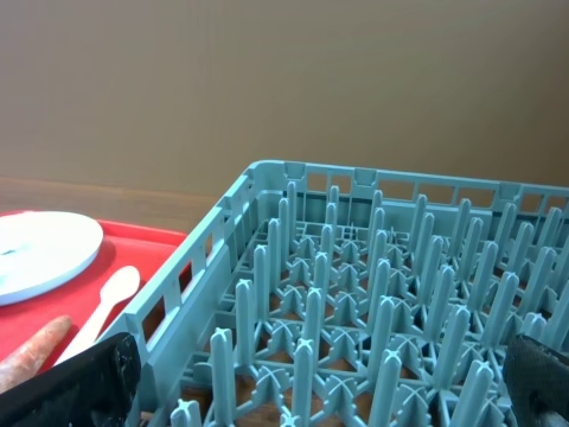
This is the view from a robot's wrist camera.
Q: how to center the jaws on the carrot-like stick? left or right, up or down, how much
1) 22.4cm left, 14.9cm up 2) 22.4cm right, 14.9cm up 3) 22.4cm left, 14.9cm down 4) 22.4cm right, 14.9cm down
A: 3)
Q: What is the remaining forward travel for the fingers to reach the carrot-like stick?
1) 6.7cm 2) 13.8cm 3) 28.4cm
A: 2)
